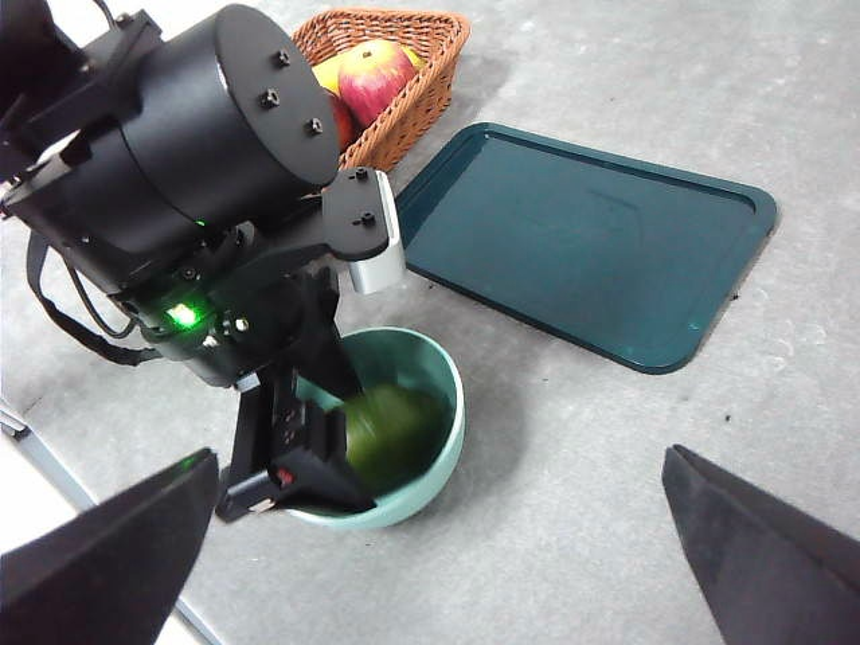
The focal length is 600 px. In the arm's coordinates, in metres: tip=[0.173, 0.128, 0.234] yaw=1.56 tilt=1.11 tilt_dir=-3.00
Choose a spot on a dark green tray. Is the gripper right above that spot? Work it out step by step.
Dark green tray: pixel (620, 254)
Where the gripper would land: below the image
Gap right in the image ≈ 0.067 m
Gap up in the image ≈ 0.250 m
Image right, in the arm's axes = (cos(yaw), sin(yaw)) = (cos(1.56), sin(1.56)) = (0.011, 1.000)
Image up, in the arm's axes = (-sin(yaw), cos(yaw)) = (-1.000, 0.011)
Move = gap right × image right + gap up × image up = 0.067 × (0.011, 1.000) + 0.250 × (-1.000, 0.011) = (-0.249, 0.070) m
Target = tip + move = (0.173, 0.128) + (-0.249, 0.070) = (-0.076, 0.198) m
Length of the move = √((-0.249)² + 0.070²) = 0.259 m
Lined up (within 0.02 m)? 0.259 ≥ 0.02, so no
